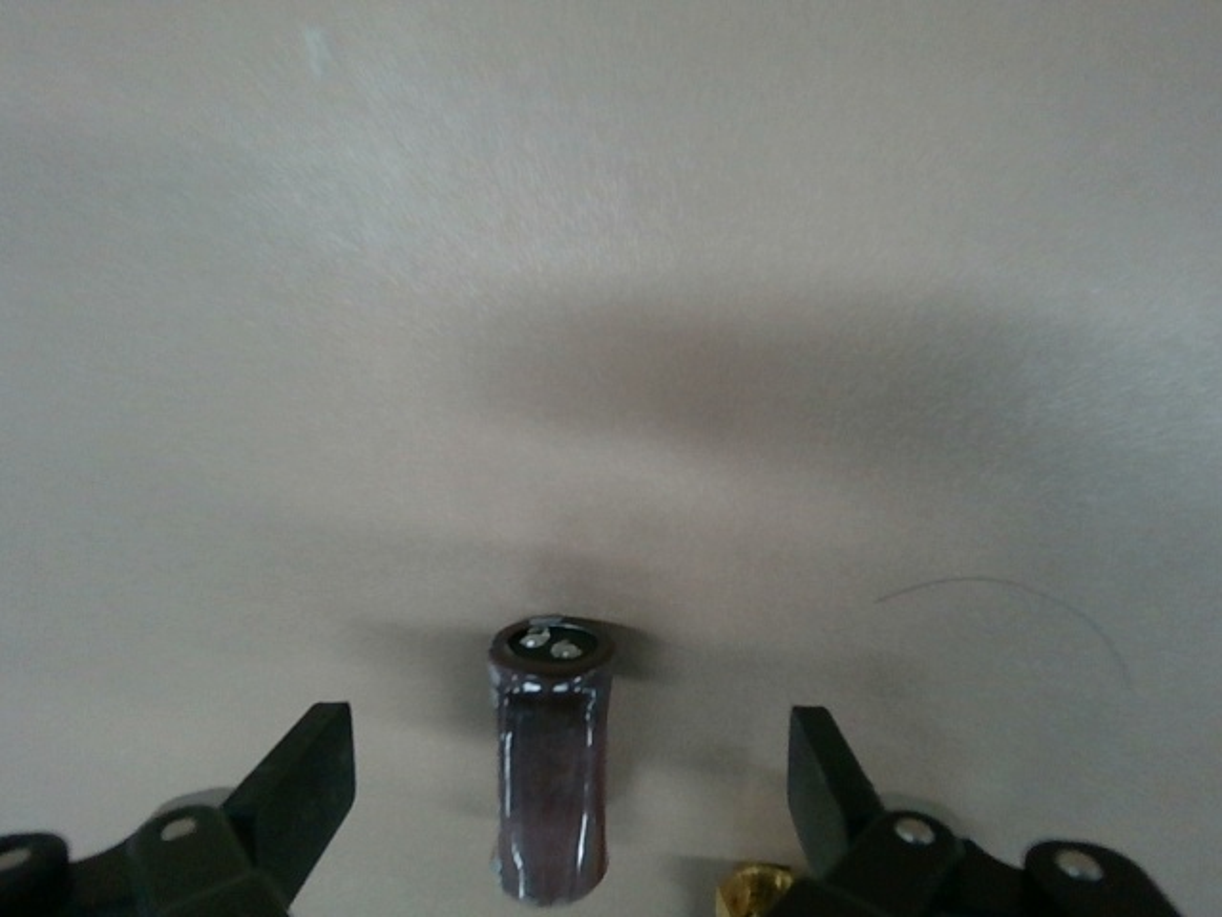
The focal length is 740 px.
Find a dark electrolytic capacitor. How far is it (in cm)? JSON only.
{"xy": [548, 663], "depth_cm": 16.8}
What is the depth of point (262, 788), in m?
0.117
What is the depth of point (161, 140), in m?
0.168
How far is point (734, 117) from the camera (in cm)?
15.8
